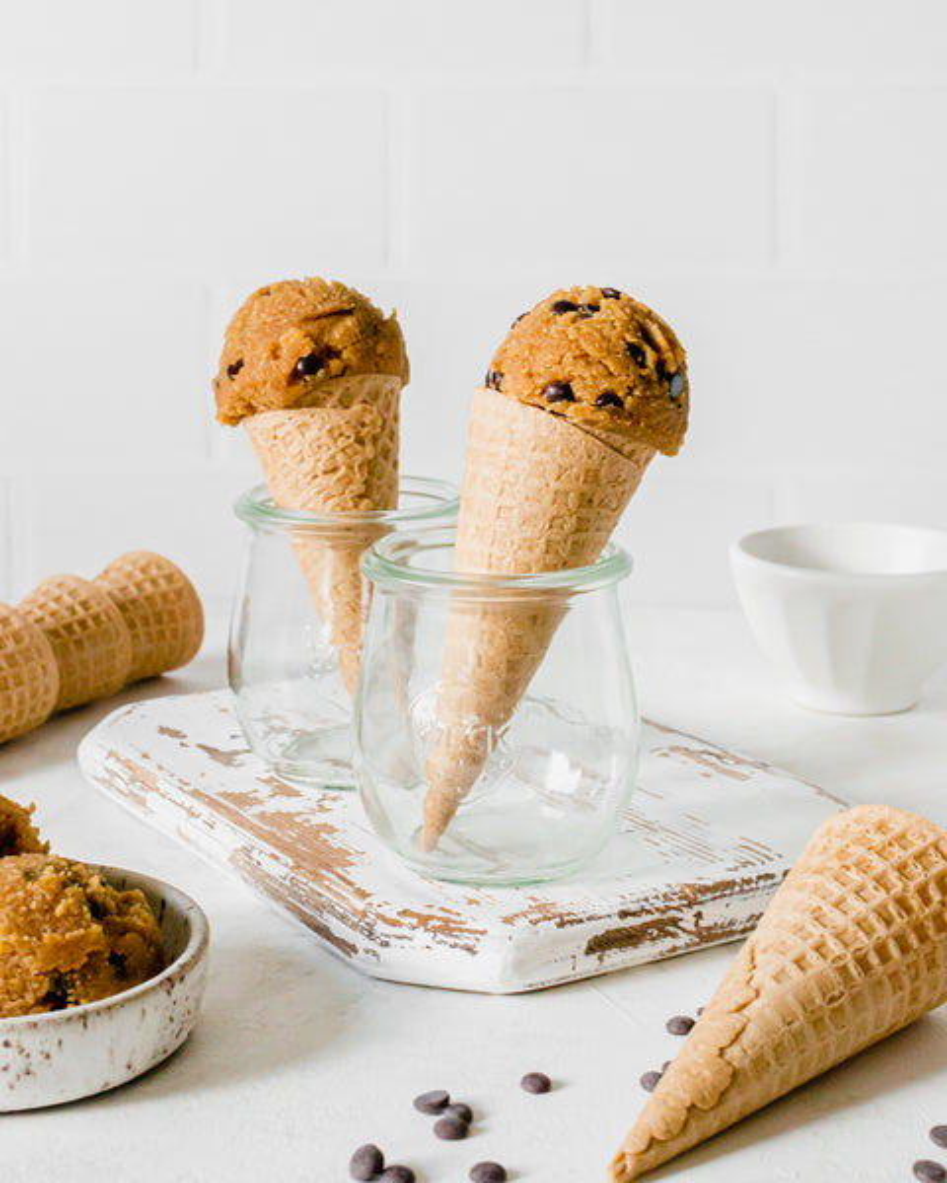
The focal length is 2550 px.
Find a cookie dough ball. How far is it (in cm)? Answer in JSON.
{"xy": [598, 365], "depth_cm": 61.7}
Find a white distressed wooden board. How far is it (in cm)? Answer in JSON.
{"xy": [446, 927], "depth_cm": 61.5}
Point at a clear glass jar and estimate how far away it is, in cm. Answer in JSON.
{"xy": [494, 712], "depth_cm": 64.8}
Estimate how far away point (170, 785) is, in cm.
71.8
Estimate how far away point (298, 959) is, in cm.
63.0
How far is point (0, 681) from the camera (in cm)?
78.2
